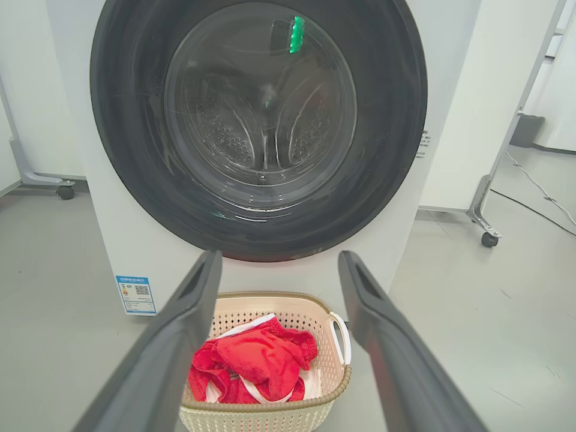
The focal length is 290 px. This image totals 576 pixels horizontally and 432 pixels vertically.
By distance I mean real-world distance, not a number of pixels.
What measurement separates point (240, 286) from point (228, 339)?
0.114 metres

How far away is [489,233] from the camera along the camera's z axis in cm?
107.0

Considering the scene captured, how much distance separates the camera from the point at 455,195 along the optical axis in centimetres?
113.4

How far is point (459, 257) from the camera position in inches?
39.56

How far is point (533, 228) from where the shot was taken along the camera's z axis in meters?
1.268

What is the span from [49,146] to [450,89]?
48.57 inches

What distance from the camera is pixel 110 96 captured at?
0.378 metres

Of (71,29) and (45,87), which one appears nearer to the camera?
(71,29)

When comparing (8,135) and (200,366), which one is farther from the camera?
(8,135)

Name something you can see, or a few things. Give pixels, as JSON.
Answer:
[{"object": "glass", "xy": [261, 108]}]

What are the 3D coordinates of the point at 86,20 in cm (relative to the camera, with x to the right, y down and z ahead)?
(-24.5, -23.9, 35.1)

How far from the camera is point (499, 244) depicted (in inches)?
44.38

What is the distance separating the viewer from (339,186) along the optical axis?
47.3 centimetres

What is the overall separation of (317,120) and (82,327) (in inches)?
24.53

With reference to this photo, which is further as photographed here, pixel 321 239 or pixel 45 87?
pixel 45 87

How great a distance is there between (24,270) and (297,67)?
0.814 meters

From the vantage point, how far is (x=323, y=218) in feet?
1.601

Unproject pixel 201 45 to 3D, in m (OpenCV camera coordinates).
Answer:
(-0.116, -0.232, 0.402)
